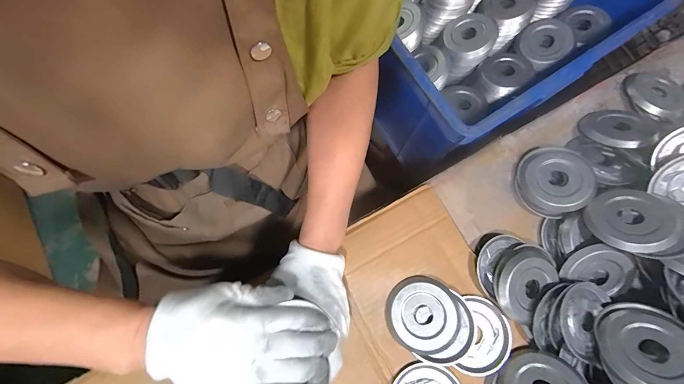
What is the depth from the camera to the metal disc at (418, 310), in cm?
36.0
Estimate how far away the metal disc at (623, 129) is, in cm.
41.7
